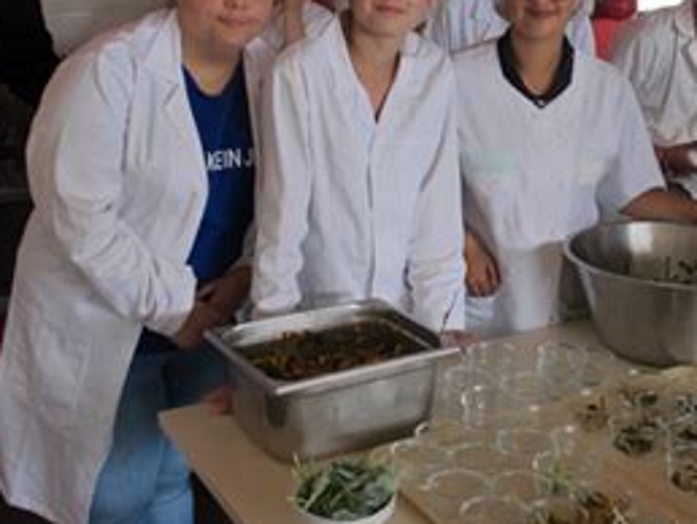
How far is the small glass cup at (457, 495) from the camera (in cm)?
133.2
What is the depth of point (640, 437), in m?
1.484
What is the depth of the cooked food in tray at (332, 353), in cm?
149.3
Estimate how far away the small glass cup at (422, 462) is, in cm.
138.1
